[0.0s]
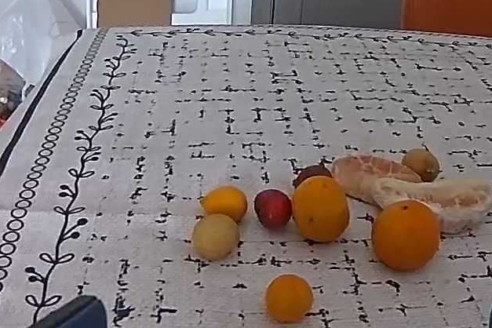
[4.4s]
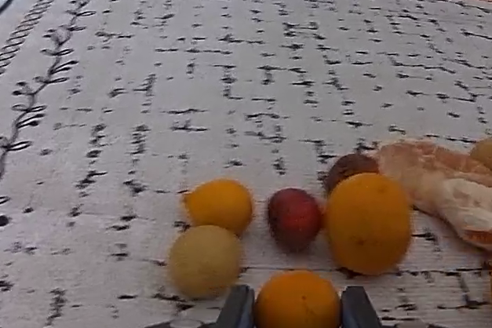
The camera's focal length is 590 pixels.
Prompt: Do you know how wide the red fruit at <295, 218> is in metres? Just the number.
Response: 0.02

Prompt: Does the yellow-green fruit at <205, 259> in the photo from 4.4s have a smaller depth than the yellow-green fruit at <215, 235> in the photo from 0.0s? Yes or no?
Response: yes

